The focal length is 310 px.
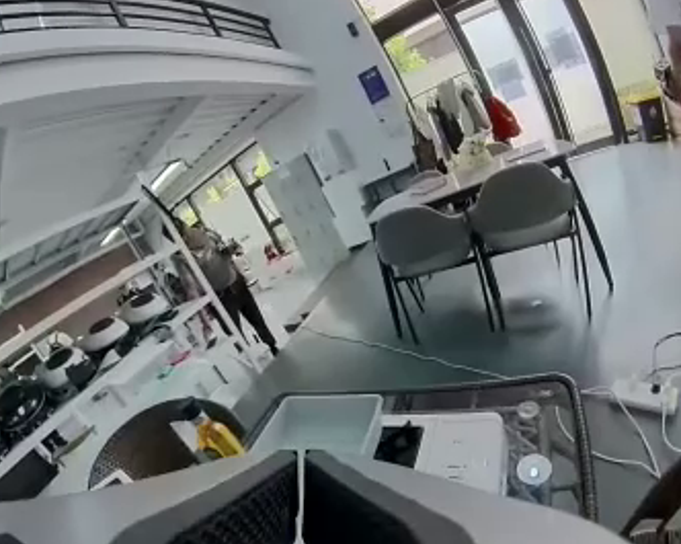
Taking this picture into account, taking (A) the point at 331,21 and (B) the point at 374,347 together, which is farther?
(A) the point at 331,21

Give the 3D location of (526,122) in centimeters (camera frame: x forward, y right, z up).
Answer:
(373.0, 248.4, 200.0)

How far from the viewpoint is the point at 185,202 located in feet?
18.61

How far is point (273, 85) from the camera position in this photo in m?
3.43

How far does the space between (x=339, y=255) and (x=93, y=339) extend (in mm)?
3795

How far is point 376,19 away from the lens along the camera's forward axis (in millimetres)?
3779

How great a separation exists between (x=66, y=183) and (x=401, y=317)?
409.5cm

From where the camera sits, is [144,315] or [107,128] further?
[107,128]

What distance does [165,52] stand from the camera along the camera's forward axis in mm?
2080

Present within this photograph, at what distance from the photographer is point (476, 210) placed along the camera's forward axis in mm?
1339

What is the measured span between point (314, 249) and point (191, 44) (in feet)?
11.04

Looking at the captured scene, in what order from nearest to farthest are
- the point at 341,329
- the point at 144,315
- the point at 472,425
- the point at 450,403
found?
the point at 472,425, the point at 450,403, the point at 144,315, the point at 341,329

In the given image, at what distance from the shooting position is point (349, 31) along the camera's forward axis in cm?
381.6

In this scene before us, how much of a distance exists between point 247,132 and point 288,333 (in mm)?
3599

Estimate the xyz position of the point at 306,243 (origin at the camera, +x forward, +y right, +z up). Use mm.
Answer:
(5071, -550, 477)

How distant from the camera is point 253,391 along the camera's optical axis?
211.7cm

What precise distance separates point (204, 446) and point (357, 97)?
4.68m

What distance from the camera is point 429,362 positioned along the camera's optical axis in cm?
159.4

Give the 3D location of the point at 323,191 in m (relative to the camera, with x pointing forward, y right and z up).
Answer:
(4.616, -0.249, 1.204)

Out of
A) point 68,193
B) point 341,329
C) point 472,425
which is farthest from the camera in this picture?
point 68,193

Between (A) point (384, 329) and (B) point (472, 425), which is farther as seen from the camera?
(A) point (384, 329)

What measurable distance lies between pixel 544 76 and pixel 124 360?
17.374 ft

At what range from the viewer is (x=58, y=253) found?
1700mm
